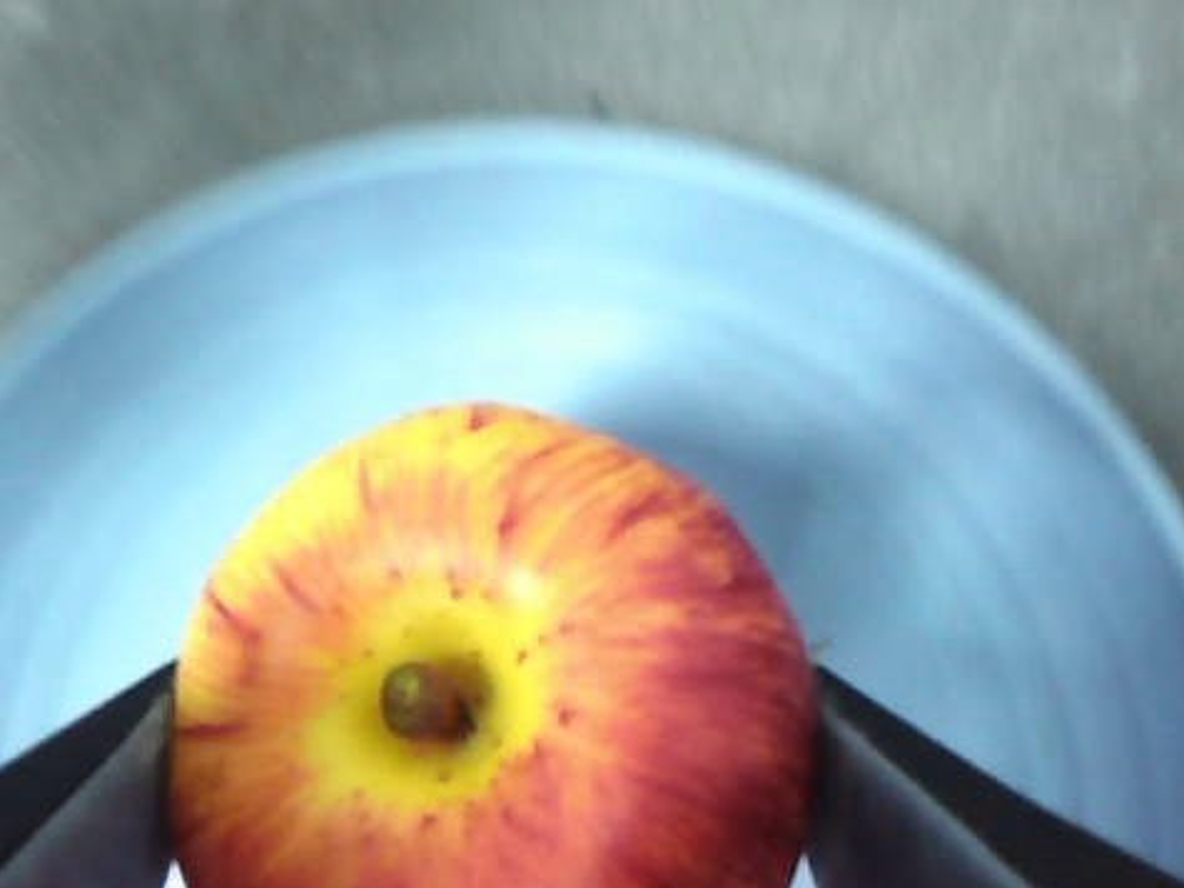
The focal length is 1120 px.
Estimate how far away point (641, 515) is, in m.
0.111
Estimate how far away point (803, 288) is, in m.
0.166
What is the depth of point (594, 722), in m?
0.102
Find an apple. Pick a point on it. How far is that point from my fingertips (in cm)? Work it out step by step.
Where the fingertips would meet: pixel (497, 692), depth: about 13.4 cm
Apple: pixel (497, 692), depth: about 10.5 cm
Forward = object depth - fingertip depth = 10.5 - 13.4 = -2.9 cm
Right of the fingertips: about 0.0 cm
Down from the fingertips: about -0.6 cm
Distance = sqrt(forward^2 + right^2 + down^2) = sqrt((-2.9)^2 + 0.0^2 + (-0.6)^2) = 3.0 cm
